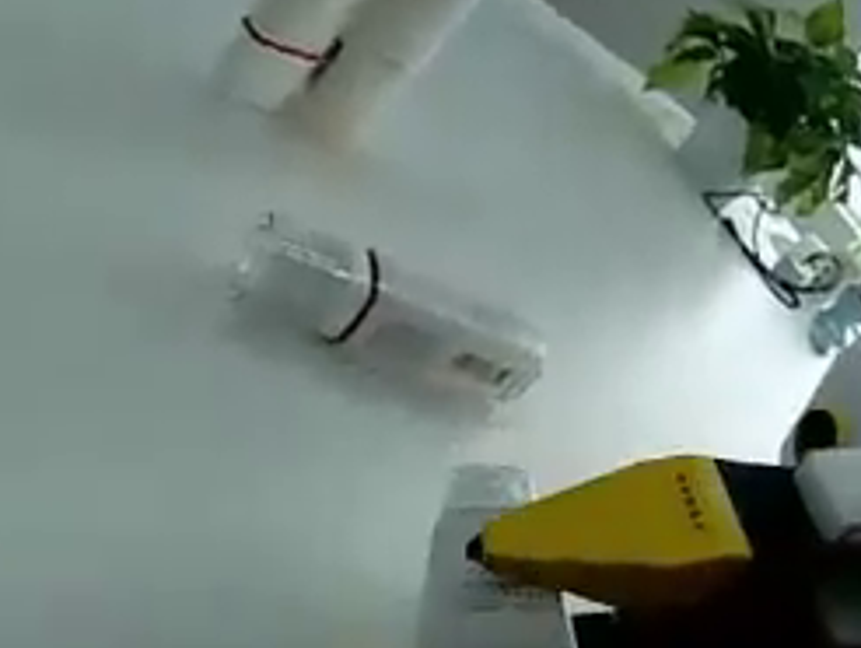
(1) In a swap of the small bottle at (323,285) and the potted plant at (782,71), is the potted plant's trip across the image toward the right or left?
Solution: left
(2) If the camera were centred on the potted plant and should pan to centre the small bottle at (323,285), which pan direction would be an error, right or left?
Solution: right
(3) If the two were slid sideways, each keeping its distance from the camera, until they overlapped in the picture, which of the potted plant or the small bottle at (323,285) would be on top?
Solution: the small bottle
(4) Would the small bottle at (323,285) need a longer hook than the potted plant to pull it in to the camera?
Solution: no
